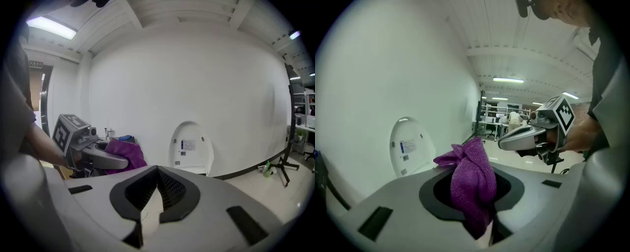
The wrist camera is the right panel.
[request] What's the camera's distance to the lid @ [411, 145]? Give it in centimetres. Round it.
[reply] 50
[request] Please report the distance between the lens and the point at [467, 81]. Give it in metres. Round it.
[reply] 1.85
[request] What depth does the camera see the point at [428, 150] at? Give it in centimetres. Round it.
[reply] 66
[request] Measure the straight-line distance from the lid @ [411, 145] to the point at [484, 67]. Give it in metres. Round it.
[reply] 2.79
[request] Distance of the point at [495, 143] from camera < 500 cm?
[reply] Yes.
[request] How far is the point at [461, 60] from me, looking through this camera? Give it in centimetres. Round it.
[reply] 141
